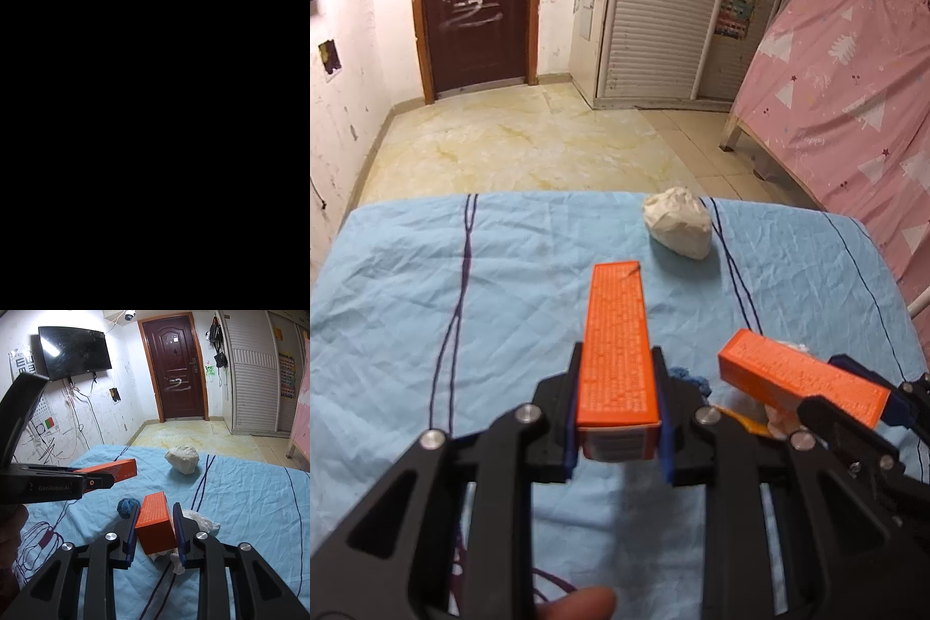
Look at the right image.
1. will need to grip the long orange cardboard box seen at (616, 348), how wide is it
23 millimeters
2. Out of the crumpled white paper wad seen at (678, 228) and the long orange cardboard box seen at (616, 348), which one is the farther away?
the crumpled white paper wad
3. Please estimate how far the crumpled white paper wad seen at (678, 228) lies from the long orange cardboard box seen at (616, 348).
122 millimeters
